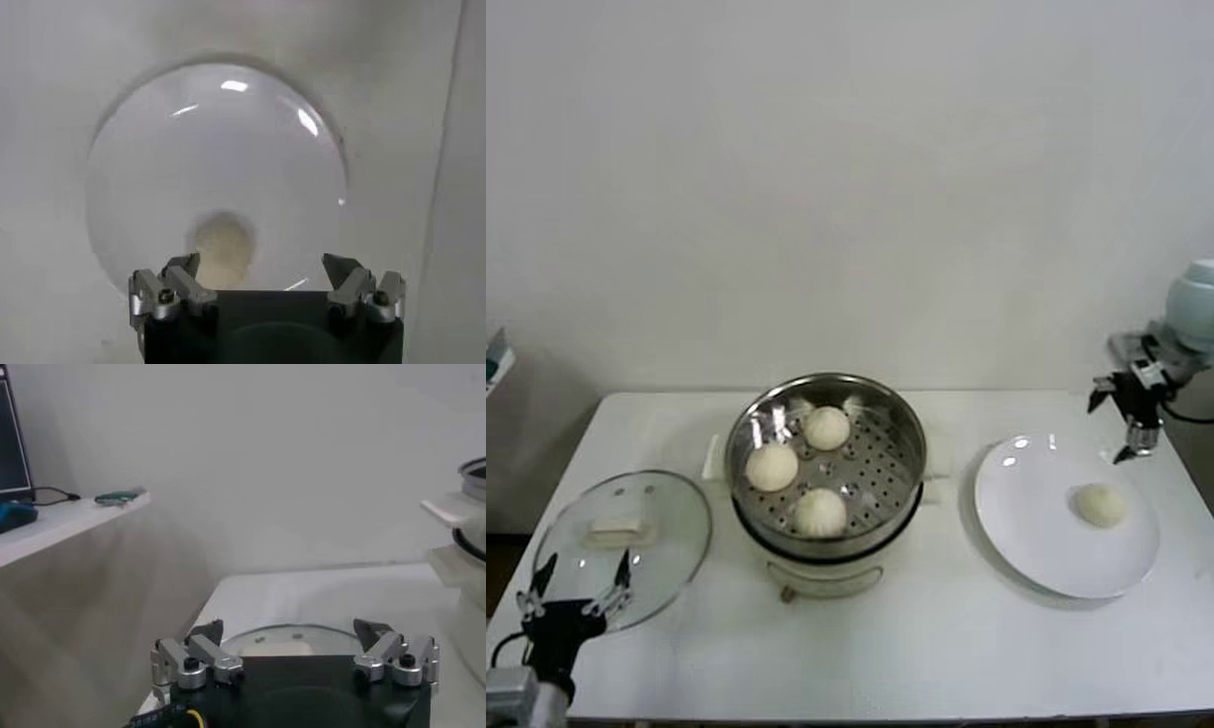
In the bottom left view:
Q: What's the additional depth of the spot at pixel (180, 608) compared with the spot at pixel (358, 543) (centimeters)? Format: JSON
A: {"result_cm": 14.8}
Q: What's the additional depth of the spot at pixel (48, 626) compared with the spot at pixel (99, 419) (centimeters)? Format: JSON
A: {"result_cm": 21.2}
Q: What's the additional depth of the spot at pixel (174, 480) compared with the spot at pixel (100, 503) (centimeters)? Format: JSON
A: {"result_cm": 18.1}
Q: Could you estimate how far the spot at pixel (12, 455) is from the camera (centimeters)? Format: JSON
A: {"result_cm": 66.2}
